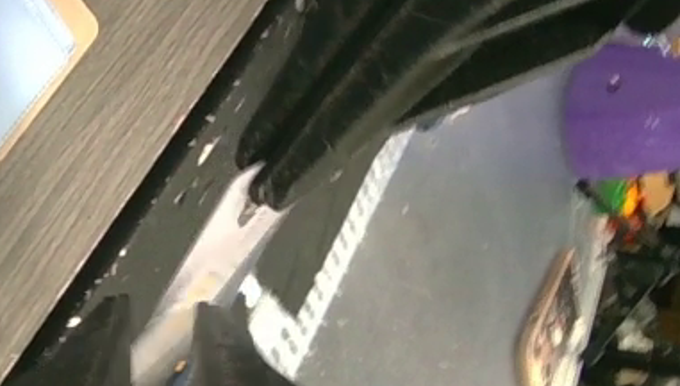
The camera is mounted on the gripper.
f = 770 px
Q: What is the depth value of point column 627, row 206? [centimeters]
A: approx. 89 cm
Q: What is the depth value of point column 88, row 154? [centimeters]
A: approx. 24 cm
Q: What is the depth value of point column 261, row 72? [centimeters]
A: approx. 33 cm
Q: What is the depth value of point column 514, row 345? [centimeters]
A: approx. 65 cm
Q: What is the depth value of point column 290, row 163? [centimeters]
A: approx. 13 cm
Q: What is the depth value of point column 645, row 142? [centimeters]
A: approx. 73 cm
